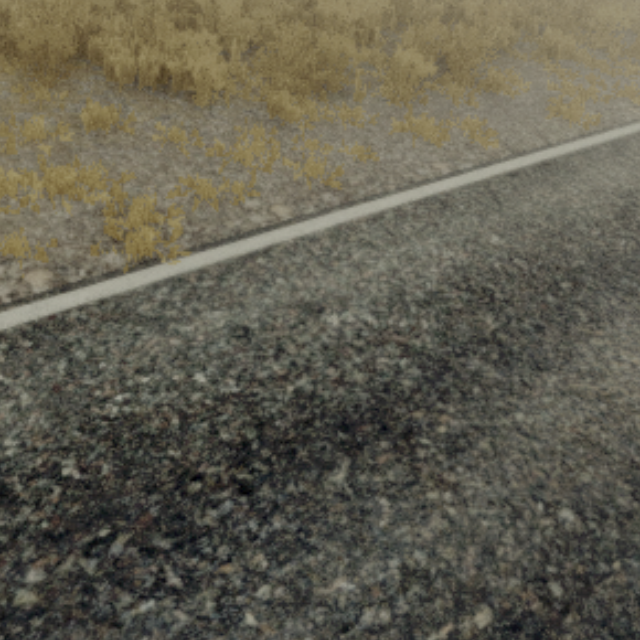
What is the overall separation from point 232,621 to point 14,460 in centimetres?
147

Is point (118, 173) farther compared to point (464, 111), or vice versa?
point (464, 111)

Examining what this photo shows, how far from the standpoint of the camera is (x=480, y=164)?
27.0ft

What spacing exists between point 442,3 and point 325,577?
33.7 feet

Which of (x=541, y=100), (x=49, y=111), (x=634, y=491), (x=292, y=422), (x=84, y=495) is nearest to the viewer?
(x=84, y=495)

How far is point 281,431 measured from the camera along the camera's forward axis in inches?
173

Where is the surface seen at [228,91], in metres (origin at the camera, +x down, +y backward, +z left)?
(-2.54, -7.81, 1.04)

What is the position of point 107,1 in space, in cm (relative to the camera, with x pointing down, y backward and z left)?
(-368, -801, 248)

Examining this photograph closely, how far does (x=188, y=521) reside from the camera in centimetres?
378

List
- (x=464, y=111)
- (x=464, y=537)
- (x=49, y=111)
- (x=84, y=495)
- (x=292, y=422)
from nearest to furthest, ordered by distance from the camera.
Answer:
(x=84, y=495) → (x=464, y=537) → (x=292, y=422) → (x=49, y=111) → (x=464, y=111)

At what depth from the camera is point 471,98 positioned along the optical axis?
30.9 feet

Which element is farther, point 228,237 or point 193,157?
point 193,157

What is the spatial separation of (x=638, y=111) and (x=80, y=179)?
28.5ft

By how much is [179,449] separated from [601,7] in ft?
38.9

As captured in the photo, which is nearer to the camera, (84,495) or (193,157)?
(84,495)

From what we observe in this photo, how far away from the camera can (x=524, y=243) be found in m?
6.87

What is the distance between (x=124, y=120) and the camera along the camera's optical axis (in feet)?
22.8

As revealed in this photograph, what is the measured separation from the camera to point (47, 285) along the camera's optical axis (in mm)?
5025

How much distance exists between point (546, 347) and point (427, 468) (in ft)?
5.98

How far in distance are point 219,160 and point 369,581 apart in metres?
4.48

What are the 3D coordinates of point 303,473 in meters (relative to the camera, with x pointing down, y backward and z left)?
(0.91, -4.21, 0.11)

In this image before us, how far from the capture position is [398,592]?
12.5 feet

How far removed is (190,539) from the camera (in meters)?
3.71
